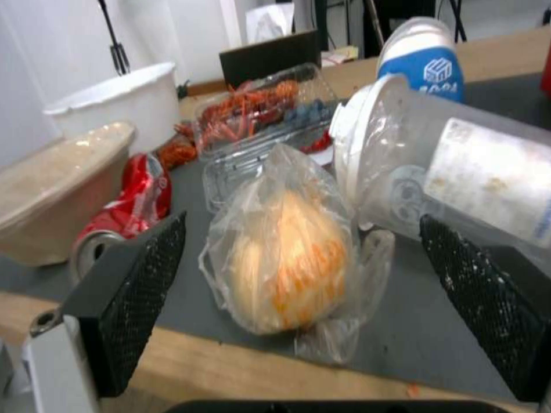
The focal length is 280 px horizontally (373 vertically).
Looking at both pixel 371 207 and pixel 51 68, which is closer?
pixel 371 207

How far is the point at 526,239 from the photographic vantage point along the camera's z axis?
0.463 feet

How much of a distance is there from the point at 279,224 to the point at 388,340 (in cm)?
8.5

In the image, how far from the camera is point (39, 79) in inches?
41.50

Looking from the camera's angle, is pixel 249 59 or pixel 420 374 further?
pixel 249 59

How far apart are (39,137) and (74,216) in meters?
1.090

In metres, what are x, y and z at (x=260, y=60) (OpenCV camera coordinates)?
(-0.035, -0.256, 0.654)

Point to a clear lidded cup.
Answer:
[452,166]

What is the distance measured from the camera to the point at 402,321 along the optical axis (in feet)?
0.580

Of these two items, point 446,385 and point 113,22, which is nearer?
point 446,385

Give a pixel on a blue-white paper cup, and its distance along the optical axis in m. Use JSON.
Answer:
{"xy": [425, 58], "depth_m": 0.320}

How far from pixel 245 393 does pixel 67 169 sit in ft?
1.156

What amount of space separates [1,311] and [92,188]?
0.117 meters

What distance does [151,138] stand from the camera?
0.501 metres

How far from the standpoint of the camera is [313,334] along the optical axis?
0.180 metres

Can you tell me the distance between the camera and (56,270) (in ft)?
0.992

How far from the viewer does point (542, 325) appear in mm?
69

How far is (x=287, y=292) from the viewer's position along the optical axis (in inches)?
6.17

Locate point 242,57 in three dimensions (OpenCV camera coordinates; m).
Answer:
(-0.077, -0.264, 0.662)
